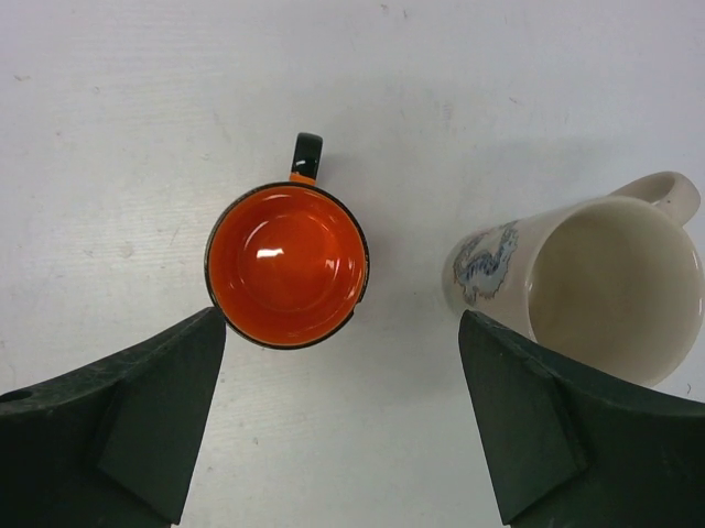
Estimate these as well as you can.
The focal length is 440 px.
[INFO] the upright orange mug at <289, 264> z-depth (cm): 30.7
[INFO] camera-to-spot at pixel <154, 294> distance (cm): 30.1
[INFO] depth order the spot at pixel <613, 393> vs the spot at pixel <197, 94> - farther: spot at pixel <197, 94>
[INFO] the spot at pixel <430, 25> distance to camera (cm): 32.1
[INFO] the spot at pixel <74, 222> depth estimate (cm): 29.3
